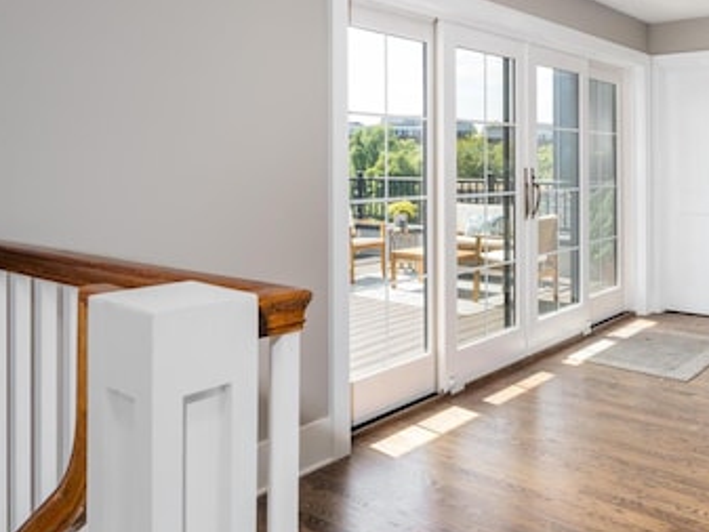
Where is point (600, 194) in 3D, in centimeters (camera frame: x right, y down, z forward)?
(182, -53, 511)

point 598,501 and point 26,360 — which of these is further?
point 598,501

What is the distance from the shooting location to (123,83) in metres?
2.29

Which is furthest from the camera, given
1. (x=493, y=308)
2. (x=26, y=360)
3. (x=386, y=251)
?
(x=493, y=308)

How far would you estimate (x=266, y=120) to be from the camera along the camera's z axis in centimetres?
270

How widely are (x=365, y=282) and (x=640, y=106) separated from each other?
322 centimetres

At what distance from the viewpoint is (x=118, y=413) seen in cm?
78

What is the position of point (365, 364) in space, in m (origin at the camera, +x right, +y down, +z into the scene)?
(0.06, 0.45, 3.39)

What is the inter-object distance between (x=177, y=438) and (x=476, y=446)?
2553mm

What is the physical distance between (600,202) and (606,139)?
0.49 m

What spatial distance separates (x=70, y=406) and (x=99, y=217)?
91 cm

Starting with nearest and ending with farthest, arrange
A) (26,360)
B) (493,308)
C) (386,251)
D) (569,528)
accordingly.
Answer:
(26,360)
(569,528)
(386,251)
(493,308)

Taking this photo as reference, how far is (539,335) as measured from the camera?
449 centimetres

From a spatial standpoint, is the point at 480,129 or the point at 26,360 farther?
the point at 480,129

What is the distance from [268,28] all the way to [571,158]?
2706 millimetres

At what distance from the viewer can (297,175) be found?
2.82 meters

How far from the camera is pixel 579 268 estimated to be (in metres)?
4.85

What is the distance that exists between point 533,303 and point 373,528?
2.26 metres

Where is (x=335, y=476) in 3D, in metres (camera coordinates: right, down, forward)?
(-0.06, 0.81, 2.92)

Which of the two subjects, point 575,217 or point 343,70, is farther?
point 575,217

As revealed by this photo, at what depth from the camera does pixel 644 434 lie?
3174mm

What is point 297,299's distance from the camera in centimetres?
88

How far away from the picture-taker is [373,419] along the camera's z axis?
3455mm
